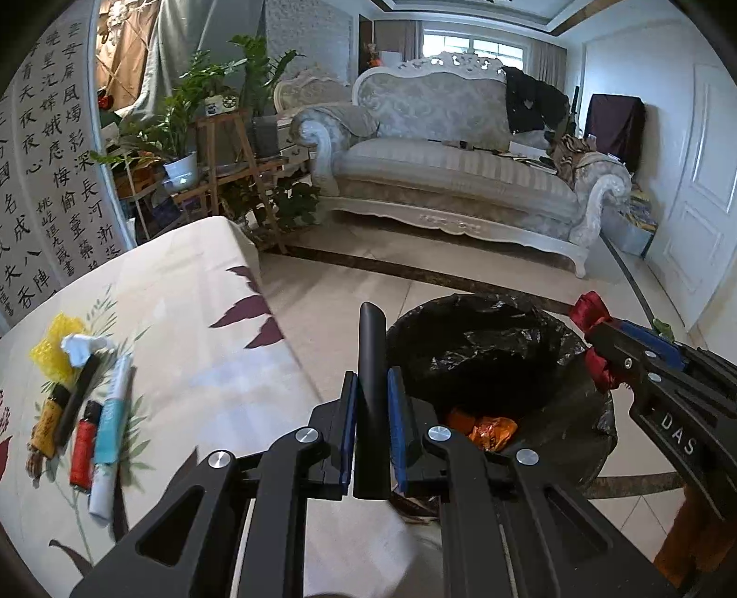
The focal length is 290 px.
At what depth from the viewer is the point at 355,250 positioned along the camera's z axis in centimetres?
146.2

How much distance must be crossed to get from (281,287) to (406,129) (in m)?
1.37

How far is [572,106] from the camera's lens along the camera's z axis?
1.21 meters

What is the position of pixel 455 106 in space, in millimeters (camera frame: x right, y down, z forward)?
(575, -1292, 1530)

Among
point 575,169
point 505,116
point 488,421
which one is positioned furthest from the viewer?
point 505,116

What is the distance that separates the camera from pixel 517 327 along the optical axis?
324 millimetres

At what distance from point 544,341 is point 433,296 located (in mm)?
897

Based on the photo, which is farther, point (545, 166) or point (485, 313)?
point (545, 166)

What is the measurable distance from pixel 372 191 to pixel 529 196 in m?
0.82

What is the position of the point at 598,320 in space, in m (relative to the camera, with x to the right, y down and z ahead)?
(0.144, 0.012, 0.136)

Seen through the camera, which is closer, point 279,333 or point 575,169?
point 279,333

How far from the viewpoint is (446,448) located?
69 millimetres

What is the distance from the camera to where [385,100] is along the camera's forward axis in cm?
165.2

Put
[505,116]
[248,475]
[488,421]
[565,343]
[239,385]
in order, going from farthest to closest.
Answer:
[505,116]
[488,421]
[565,343]
[239,385]
[248,475]

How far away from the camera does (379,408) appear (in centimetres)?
10.9

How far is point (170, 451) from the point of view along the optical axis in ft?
0.42

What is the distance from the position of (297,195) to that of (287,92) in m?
1.94

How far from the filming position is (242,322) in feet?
0.69

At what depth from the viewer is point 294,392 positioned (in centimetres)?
16.6

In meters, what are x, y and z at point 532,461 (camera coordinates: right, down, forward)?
(0.045, 0.044, 0.060)

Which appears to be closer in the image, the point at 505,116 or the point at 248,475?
the point at 248,475

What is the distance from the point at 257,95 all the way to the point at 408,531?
1.43m

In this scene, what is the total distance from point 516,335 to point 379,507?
10.69 inches
